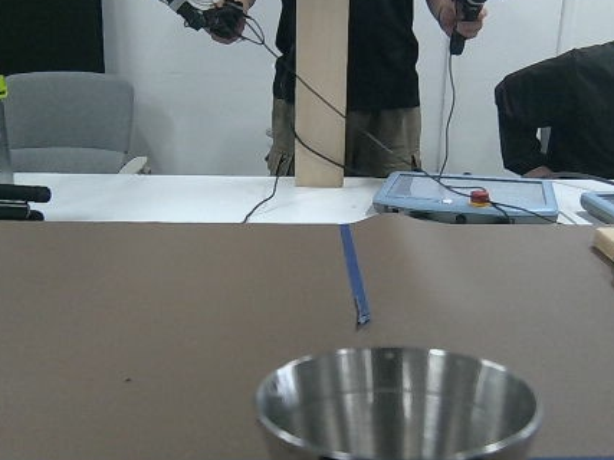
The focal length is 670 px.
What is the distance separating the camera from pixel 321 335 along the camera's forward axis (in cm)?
44.6

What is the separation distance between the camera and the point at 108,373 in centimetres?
39.9

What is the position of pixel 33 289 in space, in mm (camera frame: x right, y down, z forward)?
(-208, 46, 519)

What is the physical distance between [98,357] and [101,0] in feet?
7.221

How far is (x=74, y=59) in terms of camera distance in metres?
2.356

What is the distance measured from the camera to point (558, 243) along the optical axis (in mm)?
637

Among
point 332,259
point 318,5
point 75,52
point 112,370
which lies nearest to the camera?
point 112,370

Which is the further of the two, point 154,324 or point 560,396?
point 154,324

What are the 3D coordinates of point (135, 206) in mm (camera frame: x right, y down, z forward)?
(-289, -40, 1148)

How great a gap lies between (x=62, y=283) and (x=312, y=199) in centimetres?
70.8

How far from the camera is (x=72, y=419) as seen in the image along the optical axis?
1.156 ft

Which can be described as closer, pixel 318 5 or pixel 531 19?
pixel 318 5

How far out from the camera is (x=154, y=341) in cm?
43.8

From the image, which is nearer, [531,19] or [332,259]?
[332,259]

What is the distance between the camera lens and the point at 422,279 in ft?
1.797

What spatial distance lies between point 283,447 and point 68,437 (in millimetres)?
180

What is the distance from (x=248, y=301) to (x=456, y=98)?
223.2cm

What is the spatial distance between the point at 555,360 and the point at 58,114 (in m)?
2.135

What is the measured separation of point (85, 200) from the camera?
117.3 cm

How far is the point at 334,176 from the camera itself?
4.243 ft

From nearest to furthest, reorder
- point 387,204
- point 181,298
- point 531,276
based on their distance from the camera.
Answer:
1. point 181,298
2. point 531,276
3. point 387,204

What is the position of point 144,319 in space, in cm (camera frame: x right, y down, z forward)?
(-11.3, 6.3, 46.9)

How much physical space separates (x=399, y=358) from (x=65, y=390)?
8.37 inches
